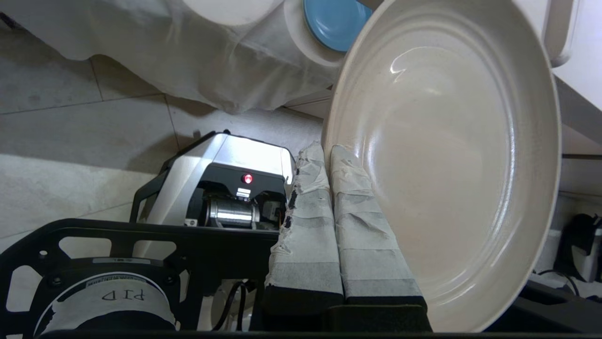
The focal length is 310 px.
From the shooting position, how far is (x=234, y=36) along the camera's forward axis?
2.161ft

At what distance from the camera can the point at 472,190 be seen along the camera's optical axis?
197 mm

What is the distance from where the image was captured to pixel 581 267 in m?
2.480

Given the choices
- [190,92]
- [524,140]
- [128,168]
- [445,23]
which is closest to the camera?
[445,23]

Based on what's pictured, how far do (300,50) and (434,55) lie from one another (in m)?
0.600

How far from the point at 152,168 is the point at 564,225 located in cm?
329.3

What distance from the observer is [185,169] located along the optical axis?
0.867m

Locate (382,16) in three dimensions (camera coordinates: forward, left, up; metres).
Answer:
(0.147, -0.039, 0.076)

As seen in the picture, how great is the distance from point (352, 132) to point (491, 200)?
0.382 feet

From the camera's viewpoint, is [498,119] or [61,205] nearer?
[498,119]

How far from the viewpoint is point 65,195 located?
93.3 cm

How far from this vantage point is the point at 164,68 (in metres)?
0.722

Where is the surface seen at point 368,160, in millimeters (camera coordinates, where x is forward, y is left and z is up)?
(166, -36, 7)

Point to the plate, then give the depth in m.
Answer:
(451,155), 0.189 m

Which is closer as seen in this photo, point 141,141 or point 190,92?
point 190,92

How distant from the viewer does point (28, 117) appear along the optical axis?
873mm

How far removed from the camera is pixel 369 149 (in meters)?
0.166

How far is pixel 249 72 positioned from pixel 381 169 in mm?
663
